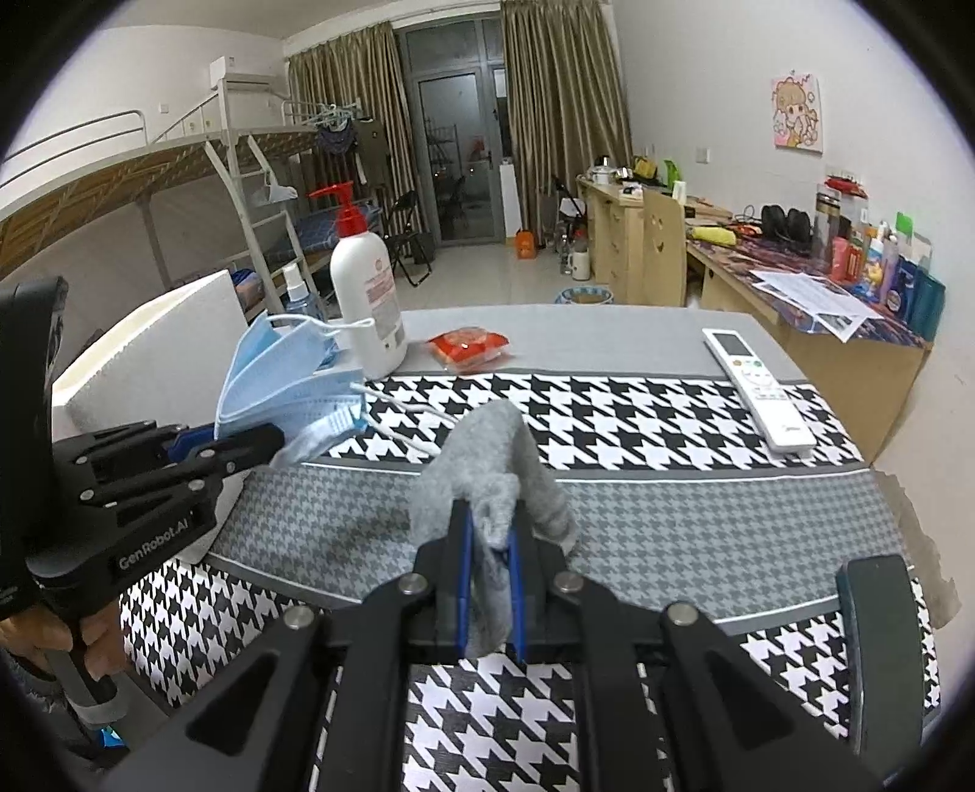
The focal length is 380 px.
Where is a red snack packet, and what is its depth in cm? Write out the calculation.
Pixel: (465, 348)
Edges: (437, 358), (502, 335)
Span in the image = sqrt((502 - 437)**2 + (358 - 335)**2) = 69 px
True span ~ 6.7 cm
Distance from the camera = focal length * true span / span in the image = 380 * 6.7 / 69 = 36.9 cm
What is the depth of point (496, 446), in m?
0.13
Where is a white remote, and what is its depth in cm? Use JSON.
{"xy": [769, 405], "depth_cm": 24.5}
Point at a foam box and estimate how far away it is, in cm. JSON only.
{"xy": [194, 320], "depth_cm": 19.7}
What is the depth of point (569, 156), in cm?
273.8
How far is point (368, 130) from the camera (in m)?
2.49
